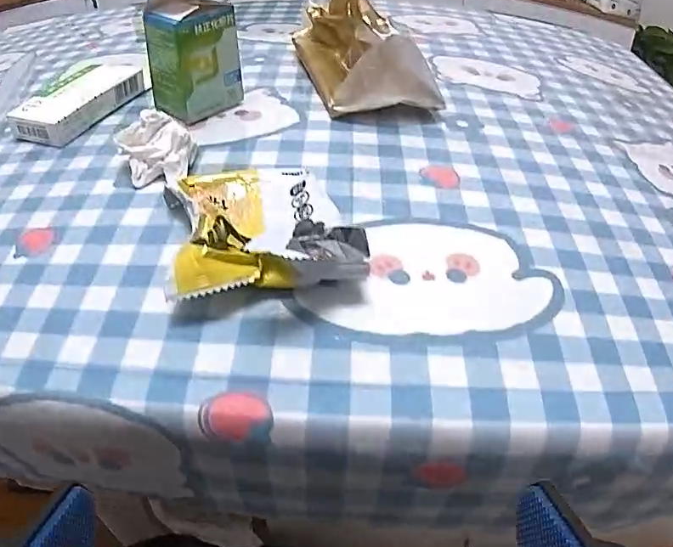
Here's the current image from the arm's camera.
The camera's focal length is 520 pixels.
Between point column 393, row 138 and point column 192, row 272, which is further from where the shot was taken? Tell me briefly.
My answer is point column 393, row 138.
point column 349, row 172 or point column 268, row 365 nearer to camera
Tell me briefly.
Point column 268, row 365 is closer.
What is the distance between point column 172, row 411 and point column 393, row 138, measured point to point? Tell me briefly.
221 millimeters or so.
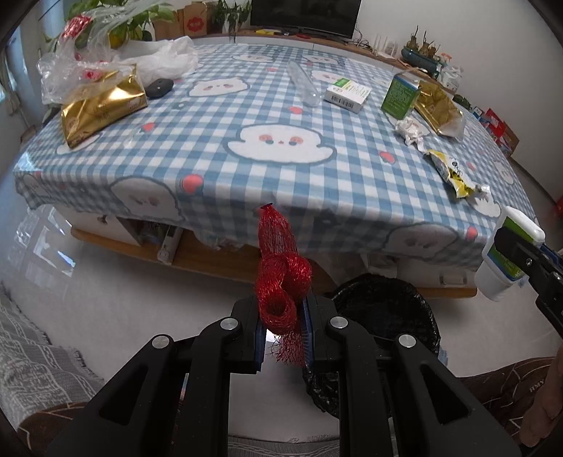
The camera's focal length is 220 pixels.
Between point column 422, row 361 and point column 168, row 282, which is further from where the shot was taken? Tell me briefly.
My answer is point column 168, row 282.
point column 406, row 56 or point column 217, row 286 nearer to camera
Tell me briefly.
Point column 217, row 286 is closer.
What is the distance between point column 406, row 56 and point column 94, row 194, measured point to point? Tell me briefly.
1882 millimeters or so.
